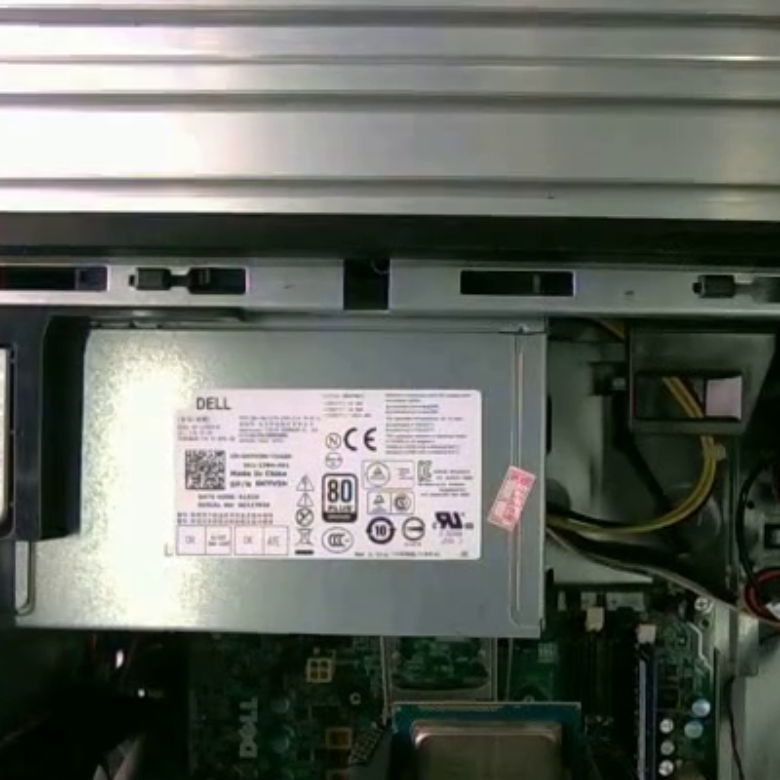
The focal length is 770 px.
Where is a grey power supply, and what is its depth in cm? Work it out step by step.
Position in the image: (291, 478)
Opposite edges: (81, 473), (541, 480)
Size in pixels = √((541 - 81)² + (480 - 473)²) = 460 px
True size ≈ 11.6 cm
Distance = focal length × true size / size in pixels = 770 × 11.6 / 460 = 19.4 cm
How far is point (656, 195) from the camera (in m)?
0.35
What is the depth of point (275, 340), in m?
0.19
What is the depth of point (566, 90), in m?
0.35
